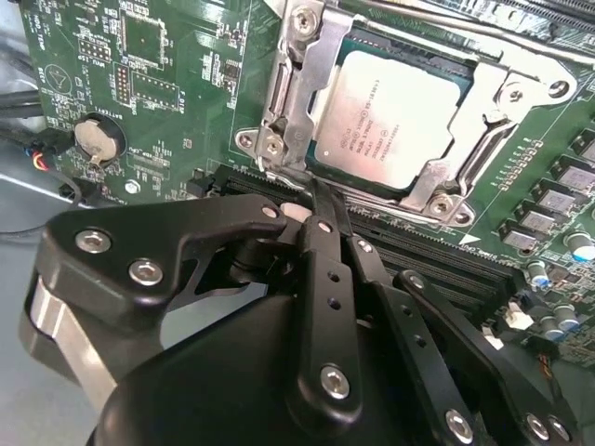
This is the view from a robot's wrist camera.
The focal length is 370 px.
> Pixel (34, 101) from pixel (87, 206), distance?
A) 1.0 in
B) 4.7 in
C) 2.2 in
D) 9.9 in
C
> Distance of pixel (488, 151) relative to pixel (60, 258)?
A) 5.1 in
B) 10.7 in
A
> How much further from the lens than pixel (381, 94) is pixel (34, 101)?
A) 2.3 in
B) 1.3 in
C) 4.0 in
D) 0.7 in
A
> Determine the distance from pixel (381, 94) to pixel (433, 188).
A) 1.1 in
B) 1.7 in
B
